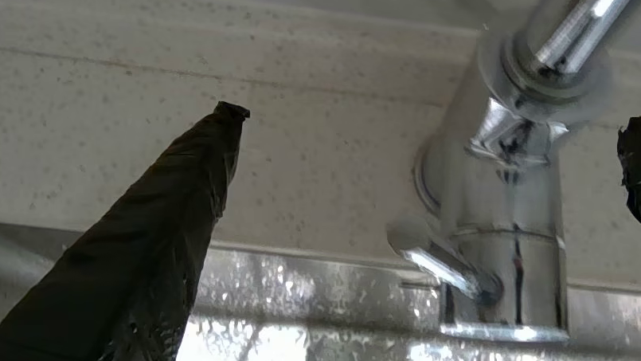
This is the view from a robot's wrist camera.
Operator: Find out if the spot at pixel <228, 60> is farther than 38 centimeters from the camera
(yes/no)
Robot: no
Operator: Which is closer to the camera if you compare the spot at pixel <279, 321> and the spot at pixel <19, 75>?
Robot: the spot at pixel <19, 75>
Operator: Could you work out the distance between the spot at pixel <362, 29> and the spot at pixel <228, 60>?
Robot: about 6.8 centimeters
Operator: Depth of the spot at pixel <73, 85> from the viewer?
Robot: about 26.9 centimeters
